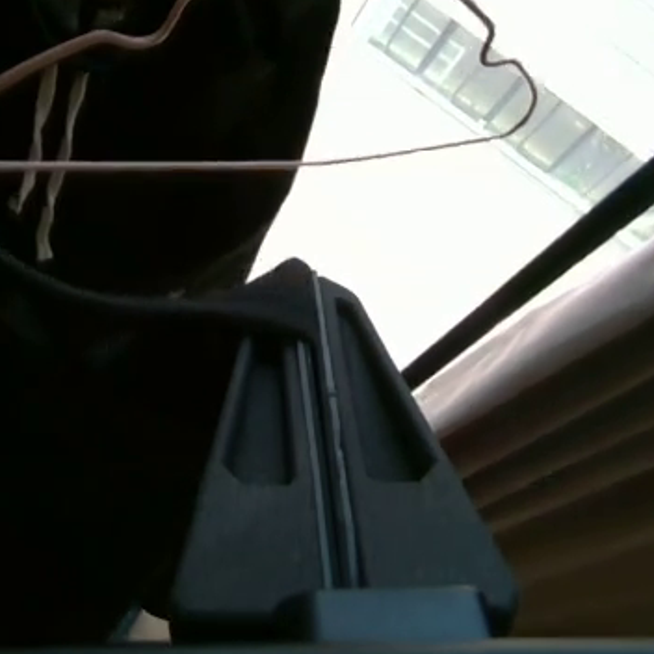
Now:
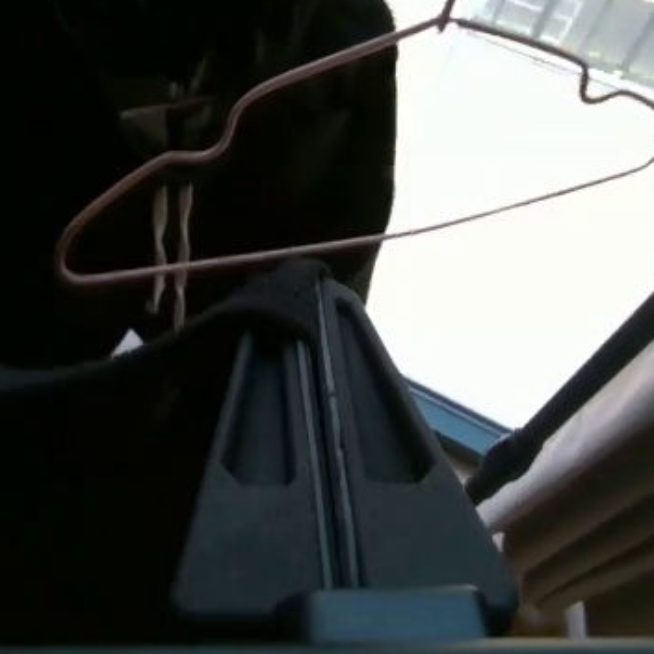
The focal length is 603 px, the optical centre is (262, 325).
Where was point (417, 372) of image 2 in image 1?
hidden
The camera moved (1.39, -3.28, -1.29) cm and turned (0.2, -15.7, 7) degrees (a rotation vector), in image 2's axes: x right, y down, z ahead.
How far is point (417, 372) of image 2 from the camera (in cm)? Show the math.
Same point in image 1: hidden, so can't triangulate
Depth ~ 137.2 cm
